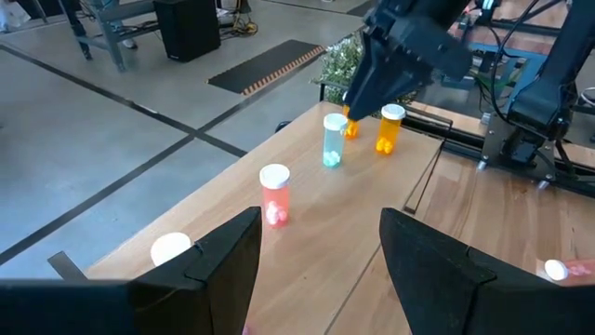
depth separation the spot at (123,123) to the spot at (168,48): 0.88 meters
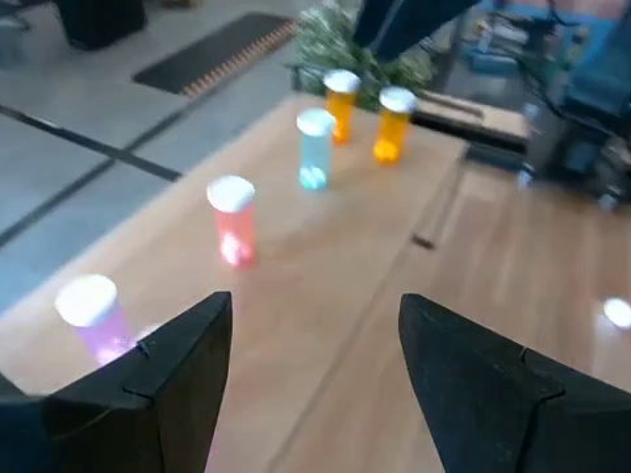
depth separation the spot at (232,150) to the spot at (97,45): 2.48 meters
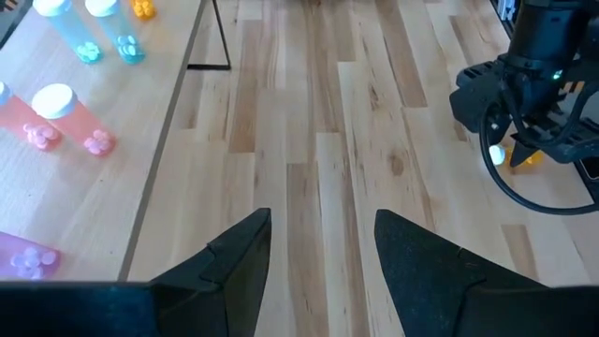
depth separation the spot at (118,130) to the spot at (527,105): 0.05 meters
